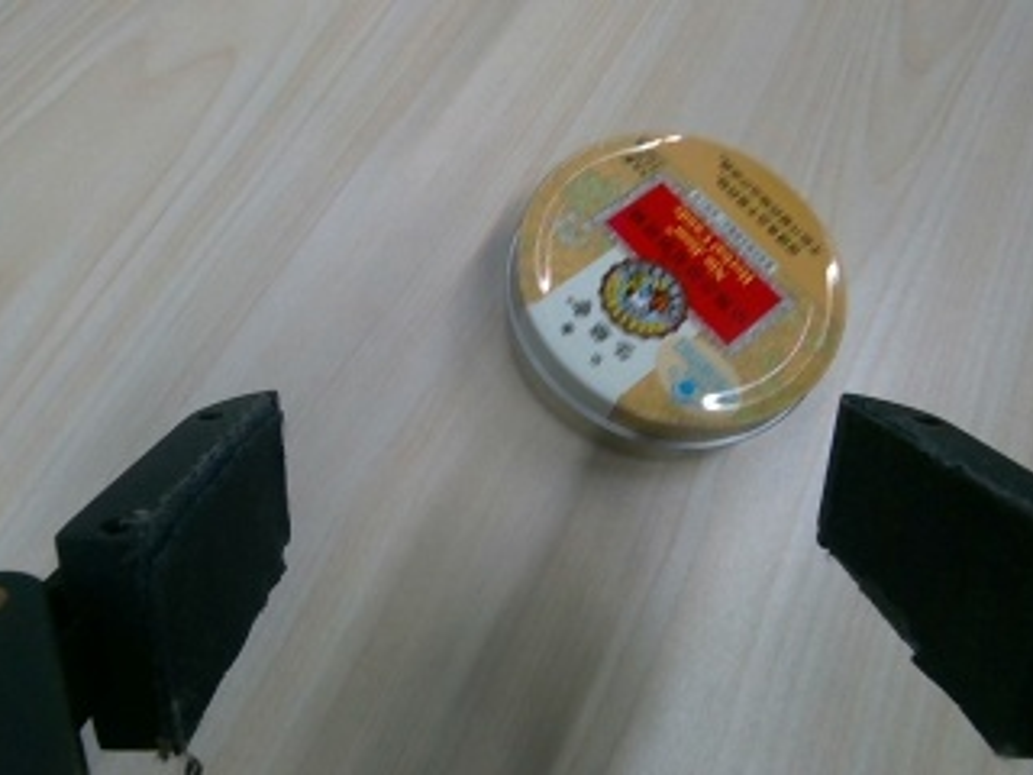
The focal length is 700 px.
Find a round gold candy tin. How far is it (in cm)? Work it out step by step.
Pixel: (676, 289)
Edge pixels: (511, 292), (844, 292)
Size in pixels = 844 - 511 = 333 px
Actual size ≈ 7.0 cm
Distance from the camera = focal length * actual size / size in pixels = 700 * 7.0 / 333 = 14.7 cm
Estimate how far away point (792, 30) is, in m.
0.206
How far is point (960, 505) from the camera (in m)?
0.072
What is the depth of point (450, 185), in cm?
17.6
